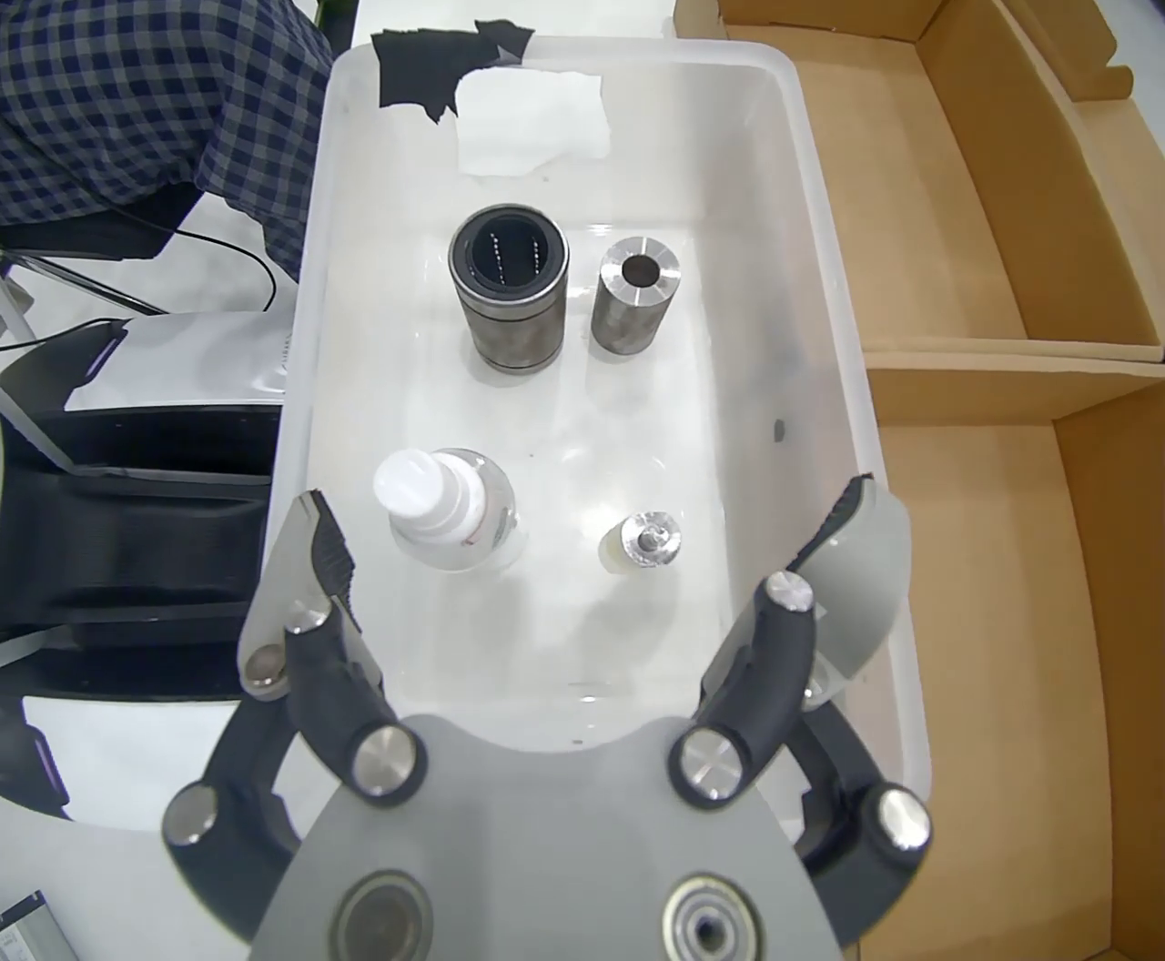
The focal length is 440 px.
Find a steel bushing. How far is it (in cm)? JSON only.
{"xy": [637, 295], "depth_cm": 20.2}
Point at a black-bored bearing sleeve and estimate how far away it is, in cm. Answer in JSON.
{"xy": [508, 290], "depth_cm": 18.0}
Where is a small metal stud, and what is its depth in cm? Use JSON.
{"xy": [643, 541], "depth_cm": 18.1}
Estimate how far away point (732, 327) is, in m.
0.232
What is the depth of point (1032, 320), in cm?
25.2
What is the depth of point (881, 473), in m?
0.138
